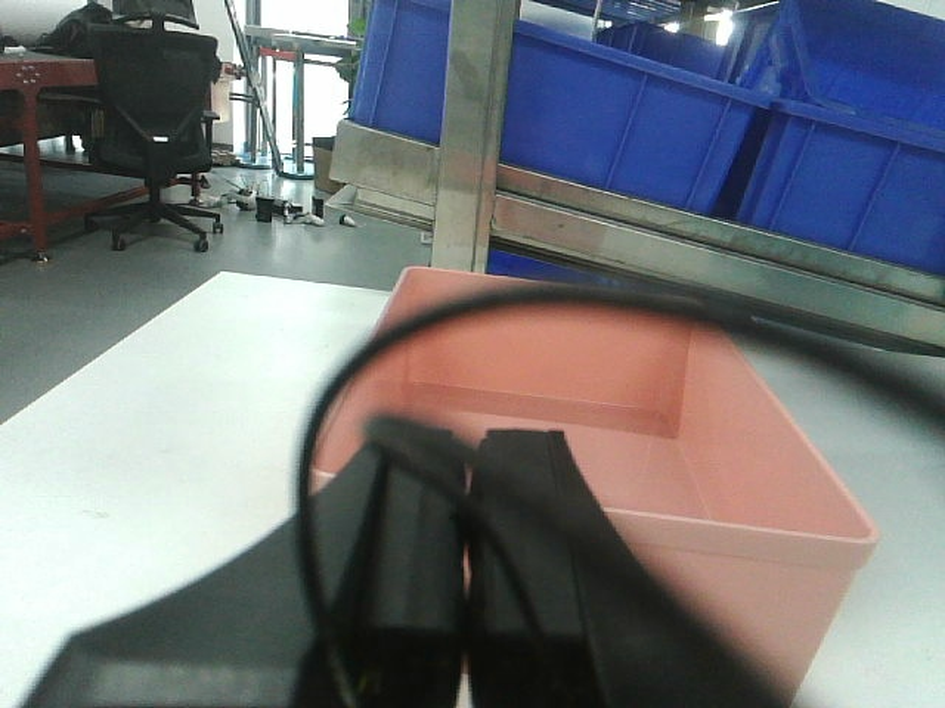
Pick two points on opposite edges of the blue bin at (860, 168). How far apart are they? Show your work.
True size ≈ 14.5 cm
Endpoints: (840, 249), (873, 120)
Size in the image = √((873 - 840)² + (249 - 120)²) = 133 px
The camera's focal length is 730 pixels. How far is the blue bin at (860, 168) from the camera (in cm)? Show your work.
Depth = focal length · true size / size in the image = 730 · 14.5 / 133 = 79.6 cm
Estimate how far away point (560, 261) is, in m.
0.853
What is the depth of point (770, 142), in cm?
82.8
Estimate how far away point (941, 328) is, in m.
0.835
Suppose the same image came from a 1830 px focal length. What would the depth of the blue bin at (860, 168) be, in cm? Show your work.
Depth = focal length · true size / size in the image = 1830 · 14.5 / 133 = 199.5 cm
